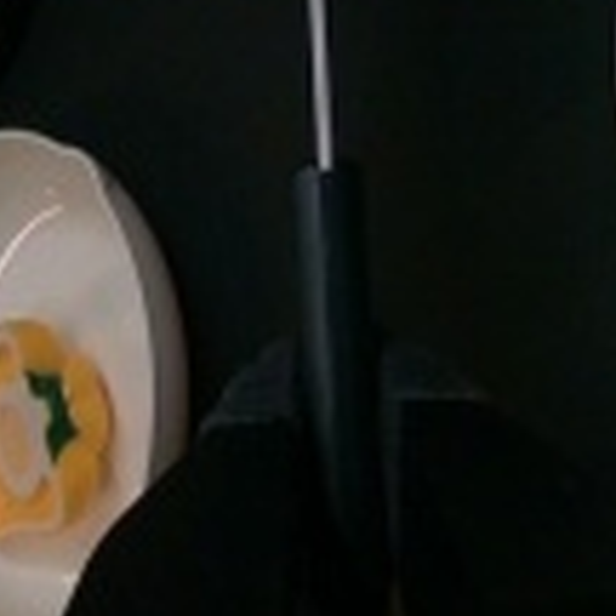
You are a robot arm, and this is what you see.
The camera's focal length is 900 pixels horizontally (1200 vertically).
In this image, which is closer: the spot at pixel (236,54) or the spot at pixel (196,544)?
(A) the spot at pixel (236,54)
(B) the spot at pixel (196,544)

(B) the spot at pixel (196,544)

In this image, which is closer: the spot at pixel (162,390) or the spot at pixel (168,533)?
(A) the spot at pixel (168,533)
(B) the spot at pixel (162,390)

(A) the spot at pixel (168,533)

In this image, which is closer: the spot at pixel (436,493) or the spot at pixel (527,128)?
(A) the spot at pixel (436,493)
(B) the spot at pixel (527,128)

(A) the spot at pixel (436,493)

